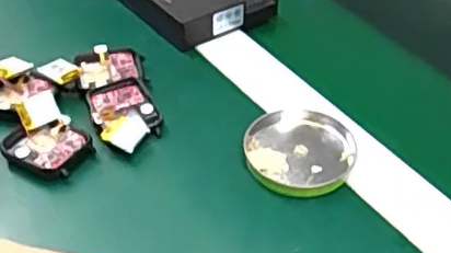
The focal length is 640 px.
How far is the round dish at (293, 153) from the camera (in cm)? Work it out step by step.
Endpoints: (243, 153), (357, 153)
True size ≈ 6.8 cm
Size in the image = 357 - 243 = 114 px
Depth = focal length * true size / size in the image = 640 * 6.8 / 114 = 38.2 cm
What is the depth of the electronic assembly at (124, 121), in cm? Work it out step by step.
Endpoints: (93, 90), (132, 155)
True size ≈ 4.5 cm
Size in the image = sqrt((132 - 93)^2 + (155 - 90)^2) = 76 px
Depth = focal length * true size / size in the image = 640 * 4.5 / 76 = 37.9 cm
